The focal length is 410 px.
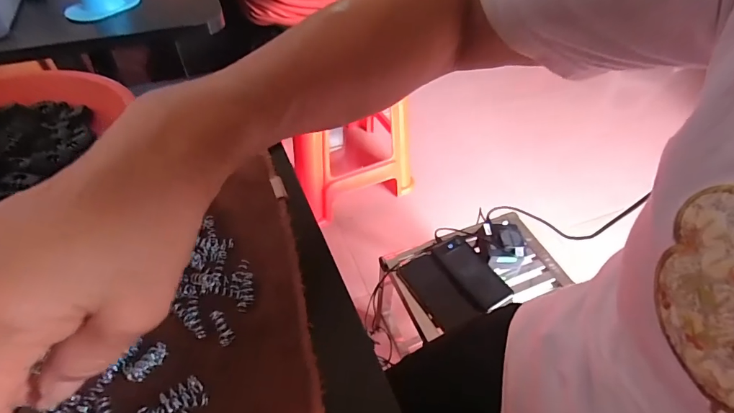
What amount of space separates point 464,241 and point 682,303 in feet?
2.028

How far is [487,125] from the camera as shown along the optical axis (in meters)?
1.078

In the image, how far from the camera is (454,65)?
30.4cm

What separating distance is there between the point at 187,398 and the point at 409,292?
0.570m

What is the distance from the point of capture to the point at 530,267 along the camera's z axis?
30.83 inches

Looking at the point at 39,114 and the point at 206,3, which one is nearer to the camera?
the point at 39,114

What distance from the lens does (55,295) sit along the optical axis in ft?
0.460

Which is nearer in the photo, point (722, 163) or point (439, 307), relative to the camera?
point (722, 163)

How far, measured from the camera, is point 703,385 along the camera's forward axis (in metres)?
0.188

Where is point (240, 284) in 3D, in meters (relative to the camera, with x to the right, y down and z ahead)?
(-0.074, 0.046, 0.241)

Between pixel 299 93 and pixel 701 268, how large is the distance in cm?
20.9

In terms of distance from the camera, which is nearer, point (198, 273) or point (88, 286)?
point (88, 286)

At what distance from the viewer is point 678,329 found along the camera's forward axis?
199 millimetres

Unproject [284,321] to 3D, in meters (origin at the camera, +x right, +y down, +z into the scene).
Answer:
(-0.046, 0.064, 0.228)

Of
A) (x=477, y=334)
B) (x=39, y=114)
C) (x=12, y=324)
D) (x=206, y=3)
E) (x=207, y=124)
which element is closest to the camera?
(x=12, y=324)

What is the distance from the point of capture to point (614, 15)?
21.2cm

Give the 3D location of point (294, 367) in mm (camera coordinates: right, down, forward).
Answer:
(-38, 84, 212)

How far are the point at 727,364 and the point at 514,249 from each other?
22.38 inches

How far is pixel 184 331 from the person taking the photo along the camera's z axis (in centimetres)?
22.2

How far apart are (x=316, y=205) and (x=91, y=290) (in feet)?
3.421

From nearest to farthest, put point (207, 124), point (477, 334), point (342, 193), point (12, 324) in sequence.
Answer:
point (12, 324) → point (207, 124) → point (477, 334) → point (342, 193)

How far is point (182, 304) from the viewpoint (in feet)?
0.759
